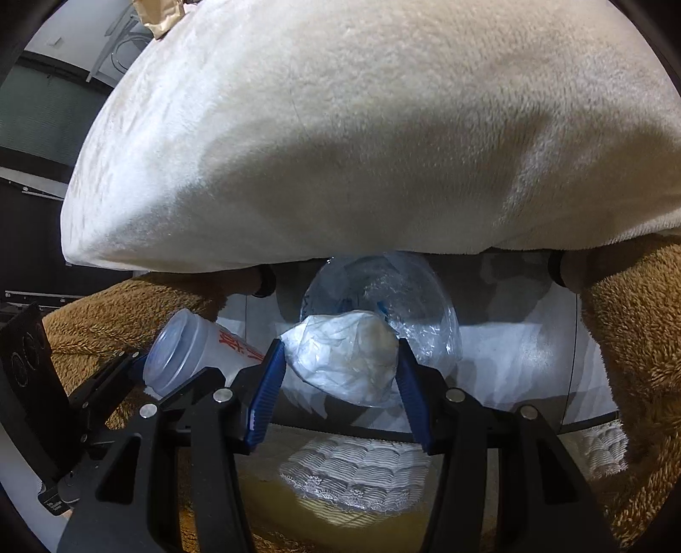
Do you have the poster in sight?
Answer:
nope
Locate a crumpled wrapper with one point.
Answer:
(345, 355)
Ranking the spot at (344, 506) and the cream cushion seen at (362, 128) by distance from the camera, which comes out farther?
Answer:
the spot at (344, 506)
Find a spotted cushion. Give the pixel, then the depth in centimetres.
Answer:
I can't spot any spotted cushion.
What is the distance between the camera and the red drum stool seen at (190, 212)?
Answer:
I can't find the red drum stool in this picture.
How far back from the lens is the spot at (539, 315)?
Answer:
38.0 centimetres
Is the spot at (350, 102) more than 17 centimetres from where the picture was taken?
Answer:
nope
